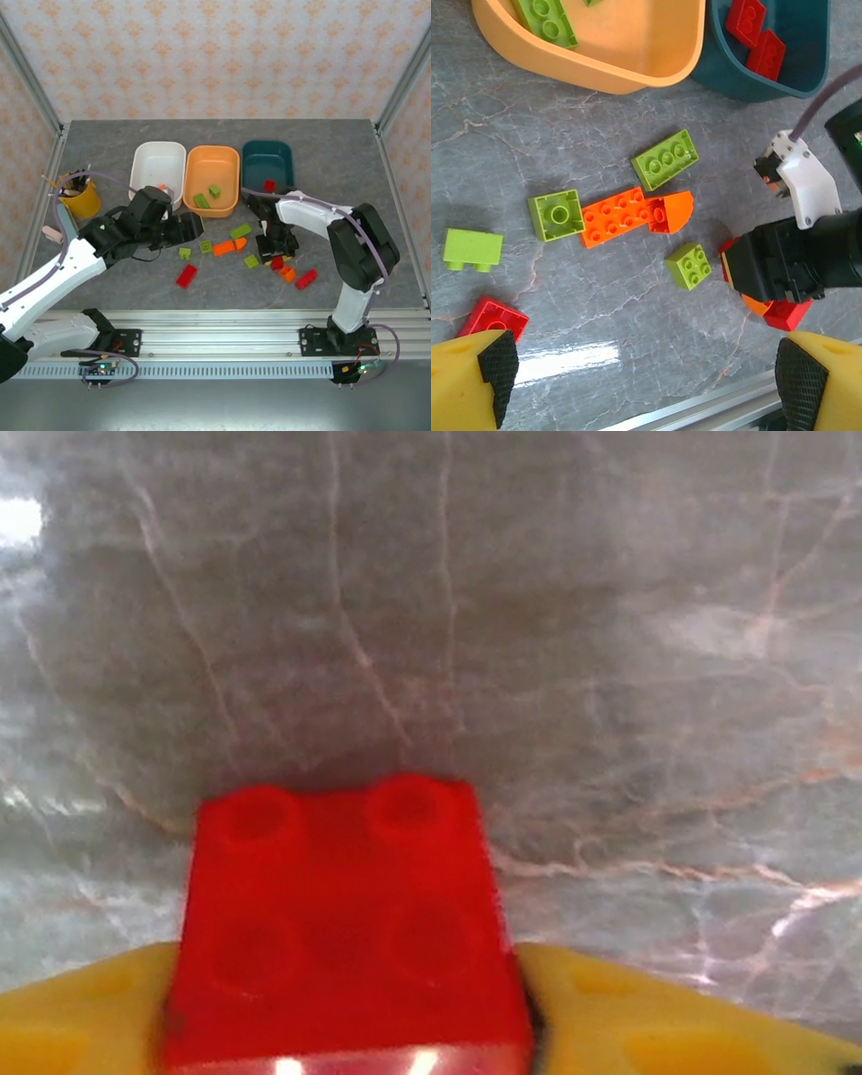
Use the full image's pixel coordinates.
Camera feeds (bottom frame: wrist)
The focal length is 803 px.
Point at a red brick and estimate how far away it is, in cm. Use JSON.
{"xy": [342, 971], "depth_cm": 7.3}
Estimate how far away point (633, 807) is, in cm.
9.6
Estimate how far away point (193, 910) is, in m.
0.079
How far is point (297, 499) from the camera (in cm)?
7.1
